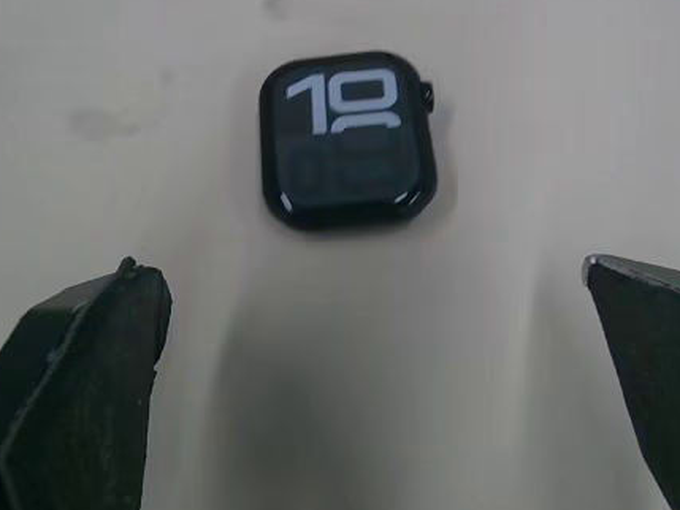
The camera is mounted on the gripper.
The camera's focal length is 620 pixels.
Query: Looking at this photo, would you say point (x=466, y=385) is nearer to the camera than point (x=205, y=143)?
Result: yes
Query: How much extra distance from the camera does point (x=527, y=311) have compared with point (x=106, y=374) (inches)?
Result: 2.0
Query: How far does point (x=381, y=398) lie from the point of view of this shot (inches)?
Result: 4.7
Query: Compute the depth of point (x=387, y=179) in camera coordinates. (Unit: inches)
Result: 4.9
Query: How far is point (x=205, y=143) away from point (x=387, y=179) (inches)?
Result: 1.8
